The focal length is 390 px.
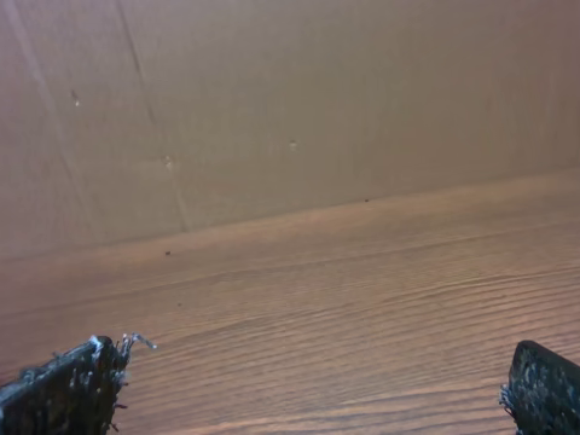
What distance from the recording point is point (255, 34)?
544 mm

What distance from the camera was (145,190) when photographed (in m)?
0.637

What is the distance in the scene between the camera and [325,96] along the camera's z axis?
1.889 ft

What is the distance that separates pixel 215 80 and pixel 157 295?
307 millimetres

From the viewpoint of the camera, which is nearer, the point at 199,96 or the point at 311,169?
the point at 199,96

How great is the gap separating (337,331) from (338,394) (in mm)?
72

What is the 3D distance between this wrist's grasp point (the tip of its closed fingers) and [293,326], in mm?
308

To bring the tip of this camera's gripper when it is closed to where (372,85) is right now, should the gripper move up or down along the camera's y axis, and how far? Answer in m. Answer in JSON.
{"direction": "up", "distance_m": 0.229}

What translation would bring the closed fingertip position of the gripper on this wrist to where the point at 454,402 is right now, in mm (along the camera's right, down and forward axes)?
(115, 103, 186)

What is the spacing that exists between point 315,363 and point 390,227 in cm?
25.5

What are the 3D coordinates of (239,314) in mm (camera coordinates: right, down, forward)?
(-53, 105, 429)

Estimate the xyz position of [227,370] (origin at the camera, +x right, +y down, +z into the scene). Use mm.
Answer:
(-55, 138, 359)

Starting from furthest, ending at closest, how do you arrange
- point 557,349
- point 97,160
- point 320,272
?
point 97,160 → point 320,272 → point 557,349

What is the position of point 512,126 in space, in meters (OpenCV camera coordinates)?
(0.352, -0.144, 0.589)

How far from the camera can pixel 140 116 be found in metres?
0.592

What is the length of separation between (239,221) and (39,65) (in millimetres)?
353

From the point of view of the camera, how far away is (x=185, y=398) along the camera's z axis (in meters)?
0.340

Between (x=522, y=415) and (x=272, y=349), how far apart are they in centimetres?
30.5

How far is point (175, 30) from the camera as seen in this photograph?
1.786ft

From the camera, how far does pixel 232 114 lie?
0.588 m

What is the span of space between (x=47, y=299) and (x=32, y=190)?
7.73 inches

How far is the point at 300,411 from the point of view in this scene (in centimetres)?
30.3

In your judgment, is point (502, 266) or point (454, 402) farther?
point (502, 266)

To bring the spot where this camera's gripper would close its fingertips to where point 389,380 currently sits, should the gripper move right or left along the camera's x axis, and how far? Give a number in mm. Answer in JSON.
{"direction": "right", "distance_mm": 73}

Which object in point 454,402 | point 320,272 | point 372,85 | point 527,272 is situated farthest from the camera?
point 372,85

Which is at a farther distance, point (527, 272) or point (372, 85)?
point (372, 85)

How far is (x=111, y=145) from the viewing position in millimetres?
609
